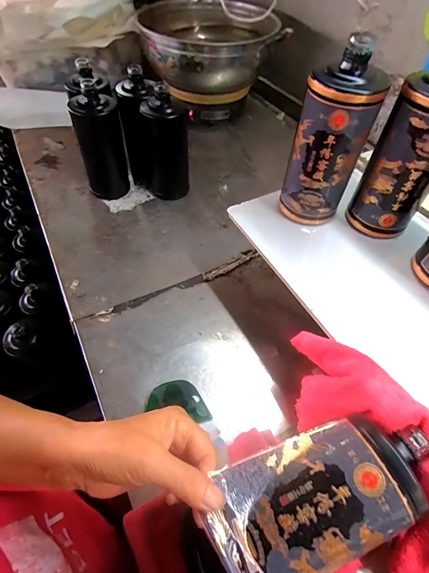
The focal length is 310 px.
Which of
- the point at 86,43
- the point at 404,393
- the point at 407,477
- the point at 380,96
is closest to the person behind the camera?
the point at 407,477

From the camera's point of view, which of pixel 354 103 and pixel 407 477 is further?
pixel 354 103

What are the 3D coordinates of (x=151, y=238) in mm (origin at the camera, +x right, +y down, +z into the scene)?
(-116, -89, 561)

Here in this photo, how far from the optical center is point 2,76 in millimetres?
706

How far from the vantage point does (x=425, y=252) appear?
353 mm

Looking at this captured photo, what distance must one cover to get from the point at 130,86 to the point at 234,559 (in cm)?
65.0

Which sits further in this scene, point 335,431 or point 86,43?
point 86,43

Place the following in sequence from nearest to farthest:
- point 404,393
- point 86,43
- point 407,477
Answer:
1. point 407,477
2. point 404,393
3. point 86,43

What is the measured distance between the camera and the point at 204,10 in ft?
2.67

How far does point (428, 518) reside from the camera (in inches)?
8.95

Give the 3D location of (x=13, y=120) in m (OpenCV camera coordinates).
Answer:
(-0.520, -0.429, 0.794)

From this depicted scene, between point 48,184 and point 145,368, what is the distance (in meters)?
0.47

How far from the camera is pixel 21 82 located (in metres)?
0.77

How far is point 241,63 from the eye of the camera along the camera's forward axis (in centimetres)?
67.9

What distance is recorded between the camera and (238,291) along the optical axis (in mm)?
502

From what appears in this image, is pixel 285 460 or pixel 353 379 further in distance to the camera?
pixel 353 379

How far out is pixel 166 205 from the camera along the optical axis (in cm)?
61.2

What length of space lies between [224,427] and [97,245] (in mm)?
364

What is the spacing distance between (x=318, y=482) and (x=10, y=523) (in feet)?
0.77

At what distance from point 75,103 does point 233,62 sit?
0.38 metres

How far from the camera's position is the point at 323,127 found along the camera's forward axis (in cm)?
32.4

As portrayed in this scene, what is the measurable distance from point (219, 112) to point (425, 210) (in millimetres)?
537

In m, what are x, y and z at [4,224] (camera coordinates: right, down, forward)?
(-0.517, -0.153, 0.754)
